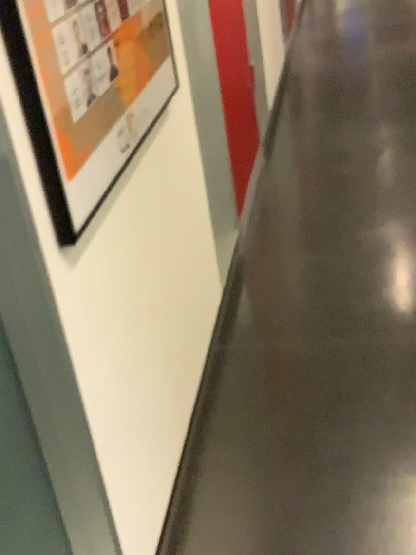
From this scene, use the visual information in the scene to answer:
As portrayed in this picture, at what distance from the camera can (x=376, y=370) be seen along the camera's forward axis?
2245 millimetres

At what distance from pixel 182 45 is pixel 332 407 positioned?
1.13m

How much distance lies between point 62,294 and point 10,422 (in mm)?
234

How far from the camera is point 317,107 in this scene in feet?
14.8

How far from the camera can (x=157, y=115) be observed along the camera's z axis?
6.12ft

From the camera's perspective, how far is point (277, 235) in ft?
10.2

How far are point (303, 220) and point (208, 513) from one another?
5.29 feet

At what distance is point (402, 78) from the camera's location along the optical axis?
4800mm

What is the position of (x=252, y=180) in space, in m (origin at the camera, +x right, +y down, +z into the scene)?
(0.20, -0.44, 3.57)

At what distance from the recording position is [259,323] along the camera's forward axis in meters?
2.57

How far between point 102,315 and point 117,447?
0.86 feet

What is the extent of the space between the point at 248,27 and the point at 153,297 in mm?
2600

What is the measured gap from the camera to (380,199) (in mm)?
3296

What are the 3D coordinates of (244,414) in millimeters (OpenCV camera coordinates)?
(100, 373, 2162)

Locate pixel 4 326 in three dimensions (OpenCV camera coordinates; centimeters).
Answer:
(-32, 8, 124)

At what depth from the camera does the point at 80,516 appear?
1.41 metres

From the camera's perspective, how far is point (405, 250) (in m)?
2.85
